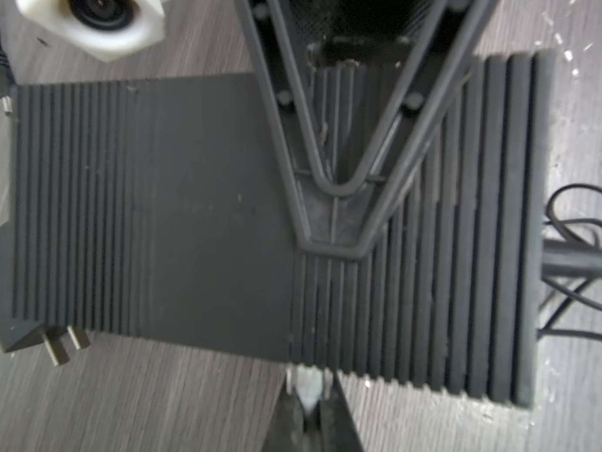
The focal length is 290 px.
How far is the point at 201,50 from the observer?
0.163 metres

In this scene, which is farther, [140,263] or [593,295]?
[593,295]

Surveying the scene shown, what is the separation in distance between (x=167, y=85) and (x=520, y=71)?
8.8 cm

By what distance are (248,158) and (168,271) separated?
0.039 metres

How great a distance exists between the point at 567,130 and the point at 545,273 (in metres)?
0.111

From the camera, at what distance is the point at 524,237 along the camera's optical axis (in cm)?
5.9

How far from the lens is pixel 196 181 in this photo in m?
0.082

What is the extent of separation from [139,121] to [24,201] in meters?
0.047

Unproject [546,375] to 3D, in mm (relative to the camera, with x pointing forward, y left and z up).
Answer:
(121, -105, -59)

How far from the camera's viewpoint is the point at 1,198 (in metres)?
0.171

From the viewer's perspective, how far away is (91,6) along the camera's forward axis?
0.313ft

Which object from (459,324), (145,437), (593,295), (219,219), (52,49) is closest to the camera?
(459,324)

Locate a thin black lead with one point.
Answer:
(584, 262)

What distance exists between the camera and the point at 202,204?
8.2 cm

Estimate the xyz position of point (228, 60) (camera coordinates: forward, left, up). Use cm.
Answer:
(16.0, 3.9, 8.5)

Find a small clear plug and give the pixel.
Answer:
(308, 379)

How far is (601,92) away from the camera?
5.15 inches

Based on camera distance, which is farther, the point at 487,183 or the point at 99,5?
the point at 99,5

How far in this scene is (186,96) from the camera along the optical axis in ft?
0.270
